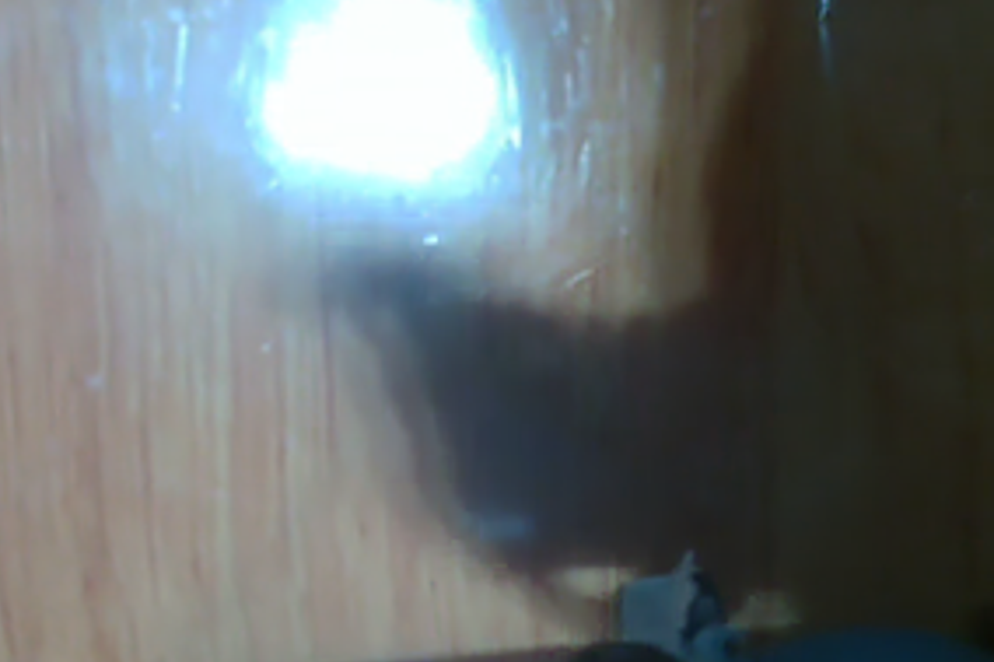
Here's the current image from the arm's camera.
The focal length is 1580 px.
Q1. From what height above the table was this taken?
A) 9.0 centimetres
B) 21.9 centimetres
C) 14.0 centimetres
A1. B

